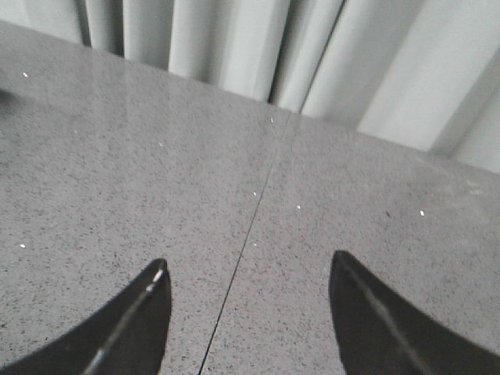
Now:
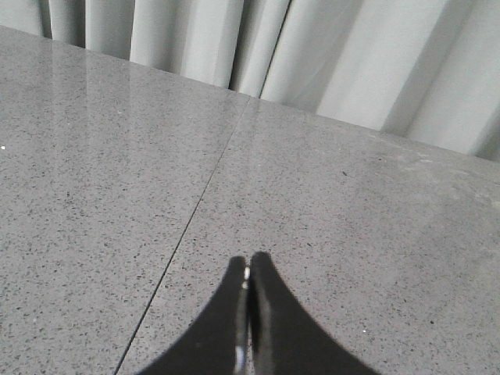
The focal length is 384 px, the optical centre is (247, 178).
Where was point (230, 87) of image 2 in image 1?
[270, 99]
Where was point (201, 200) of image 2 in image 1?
[242, 257]
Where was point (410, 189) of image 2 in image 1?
[457, 233]
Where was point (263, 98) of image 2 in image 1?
[305, 112]
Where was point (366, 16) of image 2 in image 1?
[423, 32]
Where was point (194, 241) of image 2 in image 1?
[234, 311]
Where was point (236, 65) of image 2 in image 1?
[277, 77]
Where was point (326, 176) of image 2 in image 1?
[369, 219]
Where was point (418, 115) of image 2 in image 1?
[471, 134]
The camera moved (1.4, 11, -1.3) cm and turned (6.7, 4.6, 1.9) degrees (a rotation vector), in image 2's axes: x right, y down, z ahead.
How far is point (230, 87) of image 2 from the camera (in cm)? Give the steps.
In image 1: (270, 99)
Lens distortion: small
With the camera's turn undone = (270, 99) rotated by (-6.7, -4.6, -1.9) degrees = (237, 145)
Parallax in y = 145 - 87 = 58 px
Pixels from centre = 145 - 178 = -33 px
Depth = (focal length · move down - pixels from centre · move ahead) / parallax = (384 · 11 - (-33) · (-1.3)) / 58 = (4224 - 42.9) / 58 = 4181.1 / 58 = 72.1 cm
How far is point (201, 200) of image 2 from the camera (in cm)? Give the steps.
In image 1: (242, 257)
Lens distortion: small
With the camera's turn undone = (242, 257) rotated by (-6.7, -4.6, -1.9) degrees = (214, 306)
Parallax in y = 306 - 200 = 106 px
Pixels from centre = 306 - 178 = 128 px
Depth = (focal length · move down - pixels from centre · move ahead) / parallax = (384 · 11 - 128 · (-1.3)) / 106 = (4224 - (-166.4)) / 106 = 4390.4 / 106 = 41.4 cm
